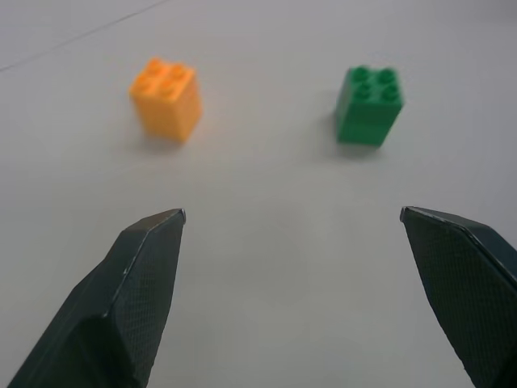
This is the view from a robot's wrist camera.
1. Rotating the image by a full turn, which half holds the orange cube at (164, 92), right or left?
Left
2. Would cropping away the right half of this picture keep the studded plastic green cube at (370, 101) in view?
No
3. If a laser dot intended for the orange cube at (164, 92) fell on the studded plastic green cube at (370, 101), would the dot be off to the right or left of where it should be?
Right
